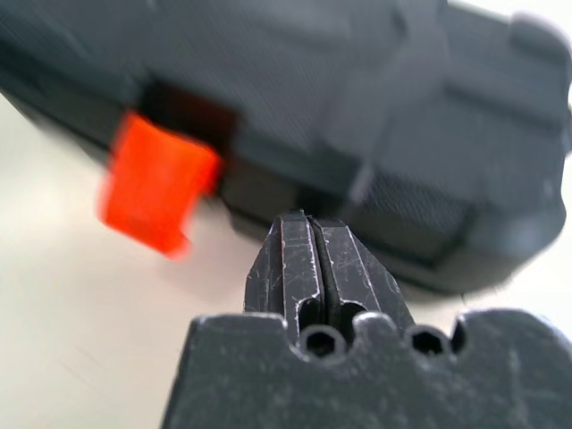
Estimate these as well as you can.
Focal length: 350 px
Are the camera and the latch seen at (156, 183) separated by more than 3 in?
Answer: Yes.
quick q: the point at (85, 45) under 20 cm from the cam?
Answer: Yes.
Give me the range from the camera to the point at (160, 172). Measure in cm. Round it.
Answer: 10 cm.
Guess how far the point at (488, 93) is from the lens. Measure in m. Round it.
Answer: 0.13 m.
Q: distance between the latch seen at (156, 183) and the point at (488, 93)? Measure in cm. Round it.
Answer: 12 cm.
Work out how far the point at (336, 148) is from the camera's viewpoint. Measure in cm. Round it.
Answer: 10 cm.
